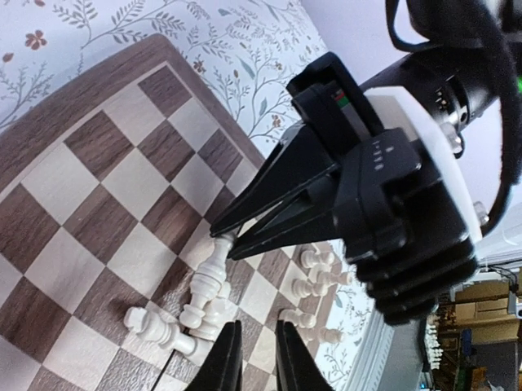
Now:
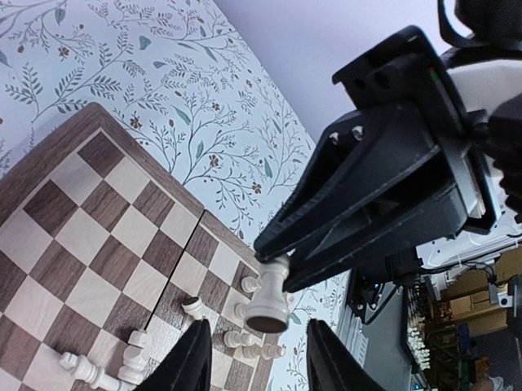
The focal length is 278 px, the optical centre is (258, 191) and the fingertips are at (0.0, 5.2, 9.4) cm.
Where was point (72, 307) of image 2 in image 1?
[116, 271]
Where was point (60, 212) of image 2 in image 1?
[111, 151]
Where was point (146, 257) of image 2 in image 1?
[208, 216]
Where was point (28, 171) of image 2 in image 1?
[76, 97]
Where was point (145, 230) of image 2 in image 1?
[210, 185]
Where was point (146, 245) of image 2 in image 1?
[209, 202]
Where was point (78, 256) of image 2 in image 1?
[129, 207]
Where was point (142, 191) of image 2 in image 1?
[209, 139]
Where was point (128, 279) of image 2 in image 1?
[186, 241]
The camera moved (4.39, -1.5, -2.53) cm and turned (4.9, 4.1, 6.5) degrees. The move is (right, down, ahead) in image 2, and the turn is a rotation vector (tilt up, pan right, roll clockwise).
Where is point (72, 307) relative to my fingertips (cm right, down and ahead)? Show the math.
Match in image 1: (116, 271)
Lens distortion: too large to triangulate
Estimated depth ~ 13.9 cm
Right of the camera ~ -11.8 cm
Down from the camera ~ 7.4 cm
Offset = (right, down, depth) - fingertips = (-11.8, 7.4, 13.9) - (0.0, 5.2, 9.4) = (-11.8, 2.2, 4.5) cm
Between the fingers? no
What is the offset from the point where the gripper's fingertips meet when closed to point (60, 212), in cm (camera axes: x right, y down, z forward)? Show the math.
Match in image 1: (111, 151)
Lens distortion: too large to triangulate
Estimated depth ~ 15.6 cm
Right of the camera ~ -13.5 cm
Down from the camera ~ 1.4 cm
Offset = (right, down, depth) - fingertips = (-13.5, 1.4, 15.6) - (0.0, 5.2, 9.4) = (-13.5, -3.8, 6.2) cm
Between the fingers? no
